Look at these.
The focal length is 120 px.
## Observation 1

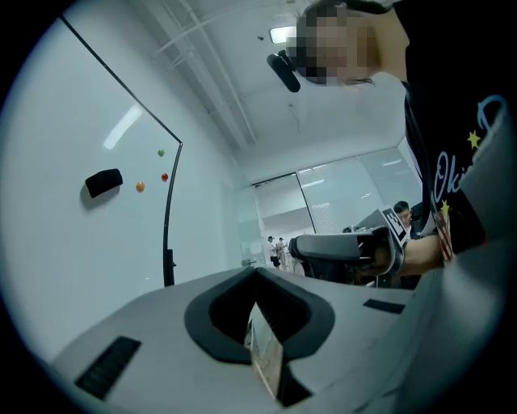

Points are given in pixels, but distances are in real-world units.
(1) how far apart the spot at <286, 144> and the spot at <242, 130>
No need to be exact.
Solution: roughly 100 cm
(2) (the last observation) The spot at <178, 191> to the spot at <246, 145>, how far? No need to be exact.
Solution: roughly 205 cm
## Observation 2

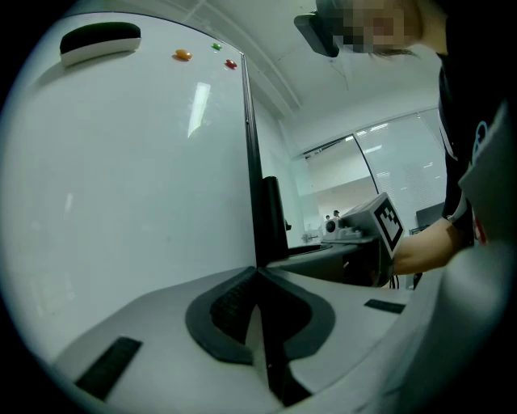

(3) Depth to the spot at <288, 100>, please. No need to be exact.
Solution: roughly 194 cm
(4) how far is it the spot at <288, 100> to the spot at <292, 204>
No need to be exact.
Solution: roughly 211 cm
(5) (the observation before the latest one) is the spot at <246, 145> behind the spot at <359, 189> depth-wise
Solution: yes
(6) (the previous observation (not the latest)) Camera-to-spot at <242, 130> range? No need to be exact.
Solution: roughly 237 cm
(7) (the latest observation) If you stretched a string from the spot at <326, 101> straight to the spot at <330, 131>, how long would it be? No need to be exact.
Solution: roughly 73 cm
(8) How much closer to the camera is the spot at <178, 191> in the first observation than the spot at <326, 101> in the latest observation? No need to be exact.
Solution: 77 cm
